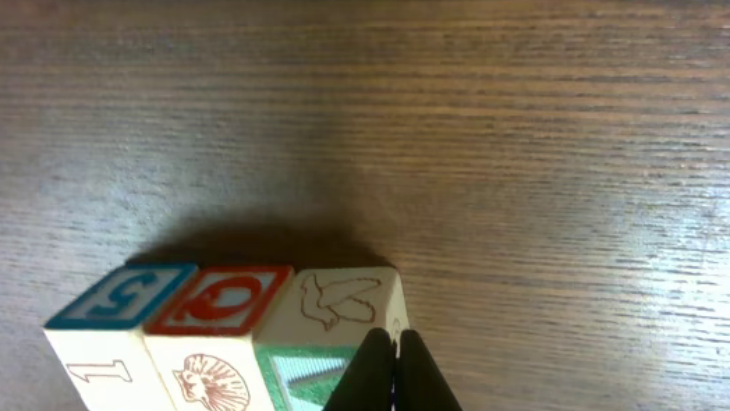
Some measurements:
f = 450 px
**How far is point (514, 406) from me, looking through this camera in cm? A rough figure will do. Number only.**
14

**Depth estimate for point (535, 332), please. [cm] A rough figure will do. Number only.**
12

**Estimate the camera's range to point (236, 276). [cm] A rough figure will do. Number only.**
13

